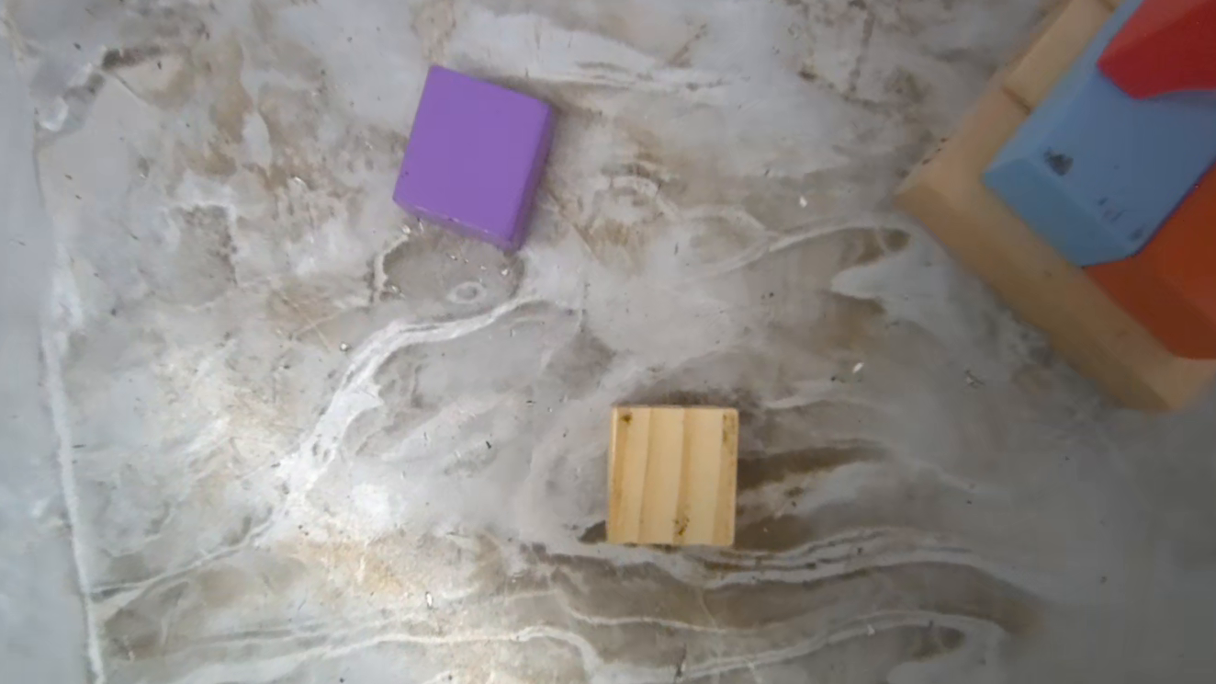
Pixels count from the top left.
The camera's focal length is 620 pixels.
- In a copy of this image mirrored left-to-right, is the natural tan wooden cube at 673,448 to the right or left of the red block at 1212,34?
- Right.
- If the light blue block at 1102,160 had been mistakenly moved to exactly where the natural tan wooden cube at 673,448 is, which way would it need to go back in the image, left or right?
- Right.
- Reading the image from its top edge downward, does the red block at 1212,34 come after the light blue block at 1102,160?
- No.
